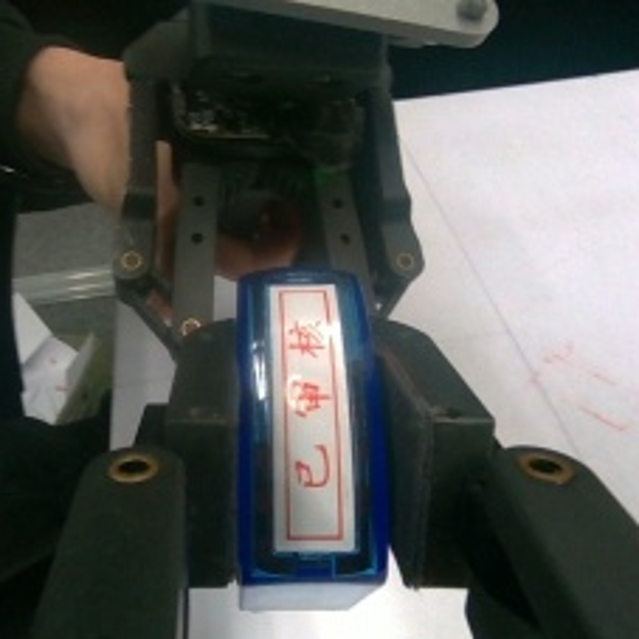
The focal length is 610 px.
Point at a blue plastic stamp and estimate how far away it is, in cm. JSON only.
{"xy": [311, 420], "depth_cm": 8.2}
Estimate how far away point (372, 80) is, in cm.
14.9
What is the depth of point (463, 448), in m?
0.074
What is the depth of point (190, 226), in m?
0.169
